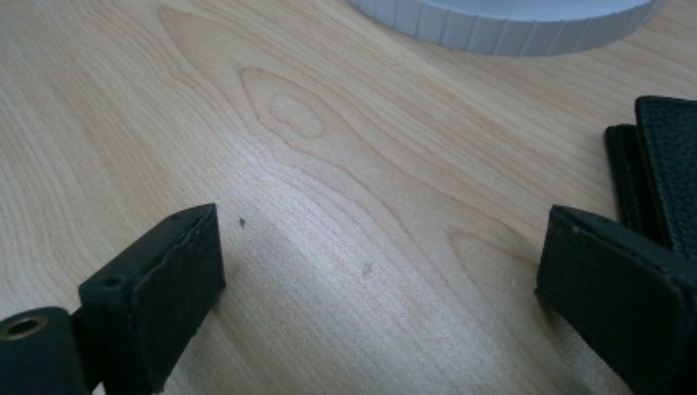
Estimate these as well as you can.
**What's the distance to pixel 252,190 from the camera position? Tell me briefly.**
The camera sees pixel 252,190 at a depth of 0.111 m.

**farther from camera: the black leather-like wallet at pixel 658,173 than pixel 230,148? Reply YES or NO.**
NO

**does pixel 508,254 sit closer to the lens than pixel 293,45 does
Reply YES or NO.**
YES

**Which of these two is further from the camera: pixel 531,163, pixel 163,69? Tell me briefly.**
Between pixel 163,69 and pixel 531,163, the one that lies farther from the camera is pixel 163,69.

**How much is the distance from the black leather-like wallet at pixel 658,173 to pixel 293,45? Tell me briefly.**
As the crow flies, the black leather-like wallet at pixel 658,173 to pixel 293,45 is 0.127 m.

